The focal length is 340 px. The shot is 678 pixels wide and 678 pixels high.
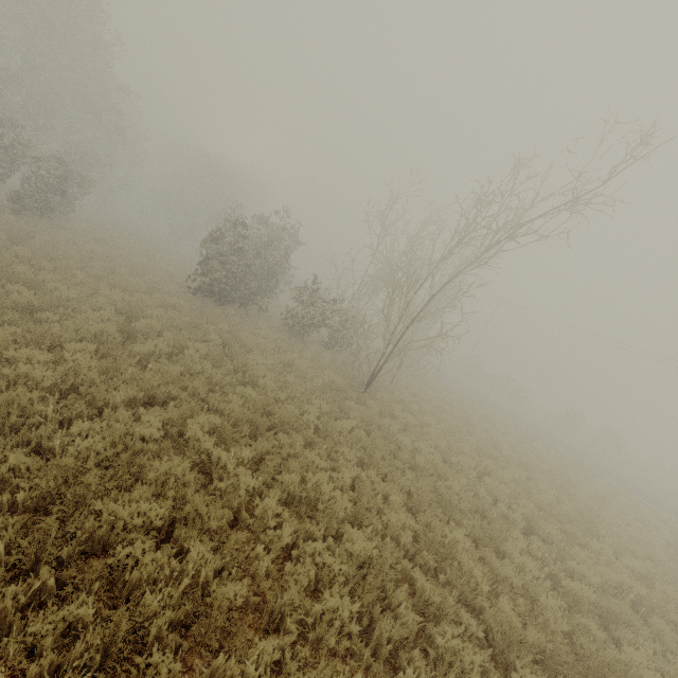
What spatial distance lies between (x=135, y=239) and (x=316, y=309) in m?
22.1

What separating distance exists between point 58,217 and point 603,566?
33802mm

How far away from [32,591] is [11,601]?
42 cm

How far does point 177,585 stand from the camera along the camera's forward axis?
365cm

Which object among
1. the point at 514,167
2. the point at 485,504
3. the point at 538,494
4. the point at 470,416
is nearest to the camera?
the point at 485,504

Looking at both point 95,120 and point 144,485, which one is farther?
point 95,120

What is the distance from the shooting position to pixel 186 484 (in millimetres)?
5176

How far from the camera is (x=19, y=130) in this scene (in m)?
18.3

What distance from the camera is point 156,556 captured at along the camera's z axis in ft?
13.0

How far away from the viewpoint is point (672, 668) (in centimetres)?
595

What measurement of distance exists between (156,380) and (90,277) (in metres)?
9.12

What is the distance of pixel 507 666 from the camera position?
490cm

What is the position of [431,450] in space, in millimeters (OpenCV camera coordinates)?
(3215, 3876, 11758)

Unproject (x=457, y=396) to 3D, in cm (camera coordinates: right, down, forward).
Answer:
(867, 424, 2488)

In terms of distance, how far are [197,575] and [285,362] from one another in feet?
33.7

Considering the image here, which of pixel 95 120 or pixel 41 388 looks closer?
pixel 41 388

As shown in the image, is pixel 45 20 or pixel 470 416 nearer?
pixel 470 416

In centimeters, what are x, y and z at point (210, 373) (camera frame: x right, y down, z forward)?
(-368, 98, 970)

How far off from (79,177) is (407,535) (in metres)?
28.8

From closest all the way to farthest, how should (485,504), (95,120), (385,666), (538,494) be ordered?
(385,666), (485,504), (538,494), (95,120)

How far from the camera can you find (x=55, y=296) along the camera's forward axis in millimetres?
9766

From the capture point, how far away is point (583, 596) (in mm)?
6789

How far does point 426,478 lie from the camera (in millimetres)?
8906
